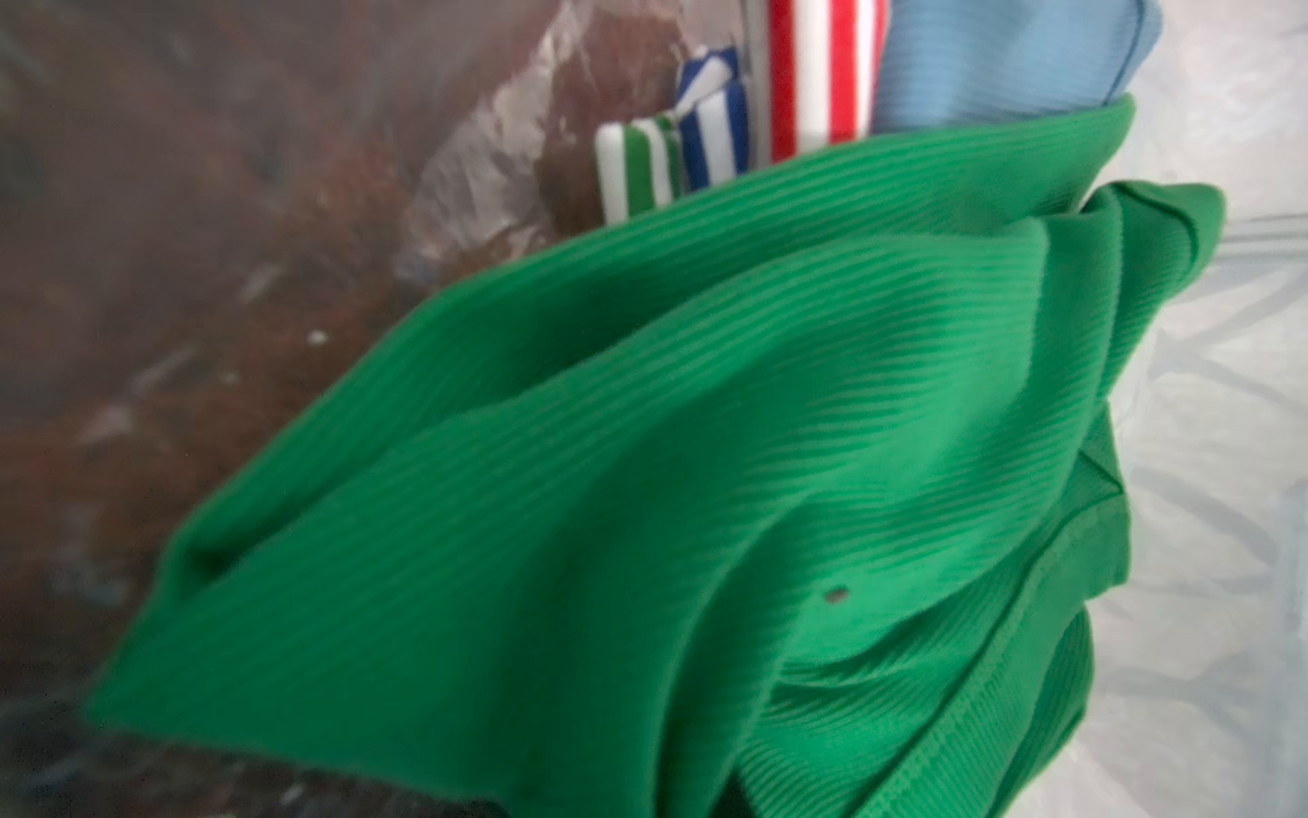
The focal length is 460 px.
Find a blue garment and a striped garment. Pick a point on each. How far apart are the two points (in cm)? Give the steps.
Blue garment: pixel (978, 61), depth ≈ 8.6 cm
Striped garment: pixel (637, 148), depth ≈ 6.9 cm
Gap in the image plane ≈ 6.8 cm
Depth gap = 8.6 - 6.9 = 1.7 cm
Total distance = √(gap in the image plane² + depth gap²) = √(6.8² + 1.7²) = 7.0 cm
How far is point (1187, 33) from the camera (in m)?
0.363
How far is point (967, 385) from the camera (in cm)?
7.0
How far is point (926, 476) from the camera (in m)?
0.073
